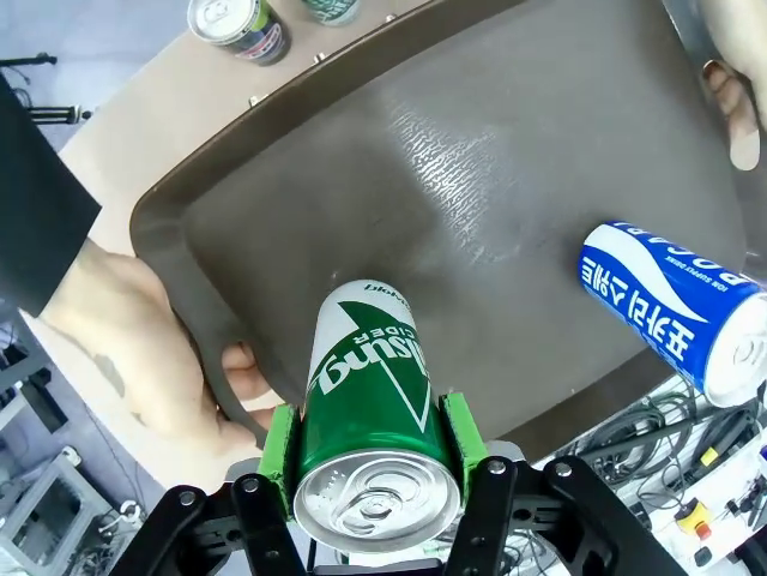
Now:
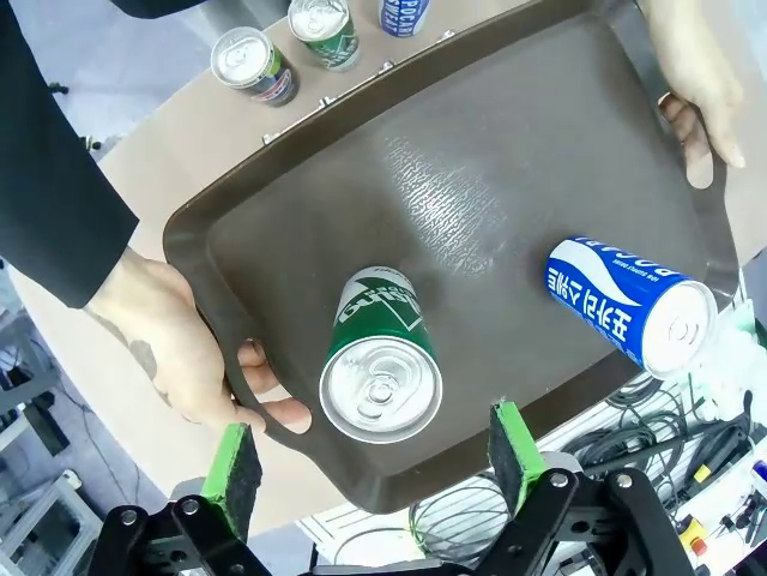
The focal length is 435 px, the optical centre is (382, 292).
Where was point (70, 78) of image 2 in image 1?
[57, 47]
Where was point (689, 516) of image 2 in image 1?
[695, 499]
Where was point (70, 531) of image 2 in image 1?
[70, 508]
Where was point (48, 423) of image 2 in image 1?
[46, 400]
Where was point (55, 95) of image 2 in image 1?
[43, 66]
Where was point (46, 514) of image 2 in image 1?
[46, 492]
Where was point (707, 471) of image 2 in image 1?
[714, 453]
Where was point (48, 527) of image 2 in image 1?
[49, 505]
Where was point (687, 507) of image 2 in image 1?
[692, 489]
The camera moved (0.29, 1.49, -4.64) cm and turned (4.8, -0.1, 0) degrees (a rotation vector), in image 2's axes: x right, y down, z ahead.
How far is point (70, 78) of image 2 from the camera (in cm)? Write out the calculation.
Same point in image 1: (57, 47)
Lens distortion: too large to triangulate
Estimated depth ≈ 119.2 cm
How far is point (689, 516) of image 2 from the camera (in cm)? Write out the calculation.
Same point in image 1: (695, 499)
Lens distortion: too large to triangulate
Estimated depth ≈ 75.6 cm
